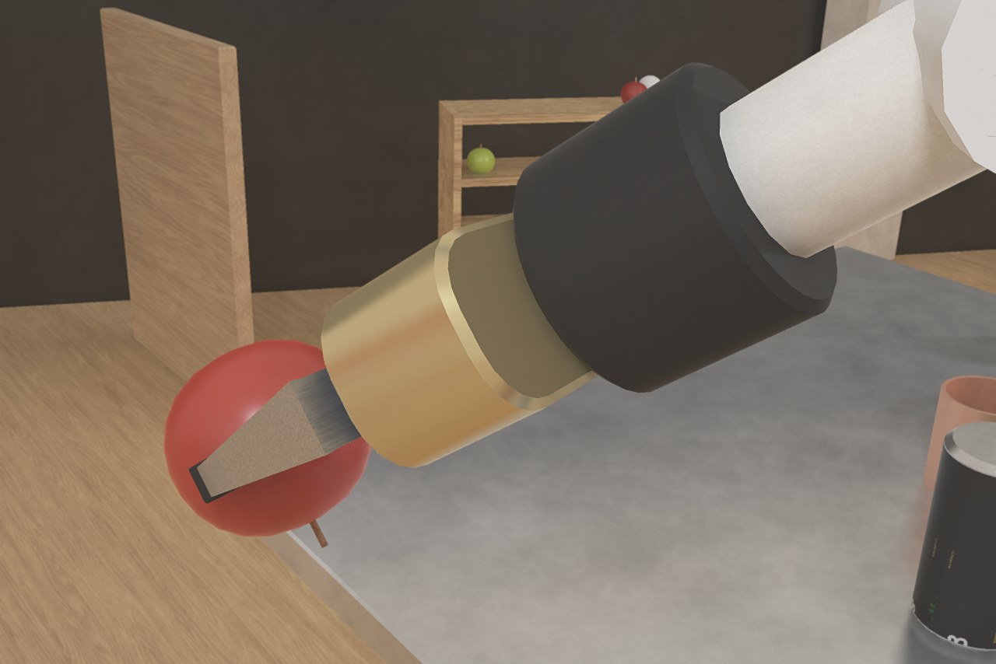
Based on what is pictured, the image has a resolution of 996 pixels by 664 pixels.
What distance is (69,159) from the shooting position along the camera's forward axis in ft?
10.190

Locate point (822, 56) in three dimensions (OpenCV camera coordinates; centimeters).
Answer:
(7.7, -6.6, 27.2)

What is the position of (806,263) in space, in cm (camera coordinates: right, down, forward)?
(7.9, -1.7, 29.1)

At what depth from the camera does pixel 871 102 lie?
258mm

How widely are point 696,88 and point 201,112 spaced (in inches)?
87.17

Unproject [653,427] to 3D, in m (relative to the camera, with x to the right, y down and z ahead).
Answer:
(0.126, 0.077, 0.927)

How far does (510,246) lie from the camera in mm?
301

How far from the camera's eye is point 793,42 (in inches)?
136.70

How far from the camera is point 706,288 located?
27.6cm

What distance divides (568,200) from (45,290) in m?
3.210

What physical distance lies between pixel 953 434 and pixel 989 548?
6.7 cm

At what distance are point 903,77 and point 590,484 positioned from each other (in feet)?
2.002

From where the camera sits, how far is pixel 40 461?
242.7 centimetres

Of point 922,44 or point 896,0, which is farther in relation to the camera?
point 896,0

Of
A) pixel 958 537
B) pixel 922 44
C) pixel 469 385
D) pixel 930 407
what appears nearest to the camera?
pixel 922 44

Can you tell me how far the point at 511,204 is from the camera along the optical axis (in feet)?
11.344

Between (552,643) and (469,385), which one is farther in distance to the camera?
(552,643)

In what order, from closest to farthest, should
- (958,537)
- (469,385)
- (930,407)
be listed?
(469,385), (958,537), (930,407)

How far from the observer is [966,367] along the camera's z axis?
1054 mm

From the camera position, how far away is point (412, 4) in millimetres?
3162

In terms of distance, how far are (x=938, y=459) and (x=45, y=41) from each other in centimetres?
275.2

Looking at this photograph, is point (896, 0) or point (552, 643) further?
point (552, 643)

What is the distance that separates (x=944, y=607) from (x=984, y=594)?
0.026 meters
